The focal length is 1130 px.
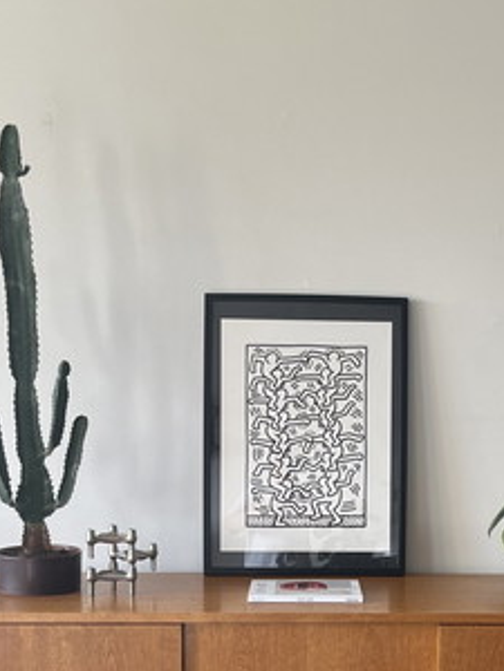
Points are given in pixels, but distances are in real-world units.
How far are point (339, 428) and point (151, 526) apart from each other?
1.75ft

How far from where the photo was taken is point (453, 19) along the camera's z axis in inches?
113

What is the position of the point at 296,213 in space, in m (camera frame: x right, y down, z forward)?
(0.11, -0.29, 2.86)

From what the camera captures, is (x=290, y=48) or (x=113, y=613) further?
(x=290, y=48)

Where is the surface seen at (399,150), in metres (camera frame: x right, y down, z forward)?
(0.37, -0.45, 2.85)

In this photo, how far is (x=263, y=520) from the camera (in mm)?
2760

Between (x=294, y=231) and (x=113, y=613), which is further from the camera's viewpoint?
(x=294, y=231)

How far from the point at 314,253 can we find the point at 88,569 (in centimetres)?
95

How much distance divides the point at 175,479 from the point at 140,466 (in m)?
0.09

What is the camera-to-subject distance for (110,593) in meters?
2.51

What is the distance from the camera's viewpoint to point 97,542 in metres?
2.55

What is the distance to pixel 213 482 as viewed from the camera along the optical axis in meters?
2.77

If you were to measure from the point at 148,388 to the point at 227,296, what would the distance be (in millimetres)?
303

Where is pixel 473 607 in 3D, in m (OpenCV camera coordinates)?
(0.47, 0.58, 2.34)

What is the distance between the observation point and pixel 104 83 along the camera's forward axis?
2.91 m

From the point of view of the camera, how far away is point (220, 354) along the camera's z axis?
9.24 ft

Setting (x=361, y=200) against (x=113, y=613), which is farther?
(x=361, y=200)

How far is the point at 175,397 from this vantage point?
9.38 feet

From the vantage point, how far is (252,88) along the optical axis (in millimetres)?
2881

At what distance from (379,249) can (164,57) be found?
69cm

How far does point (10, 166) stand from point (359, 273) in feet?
2.79
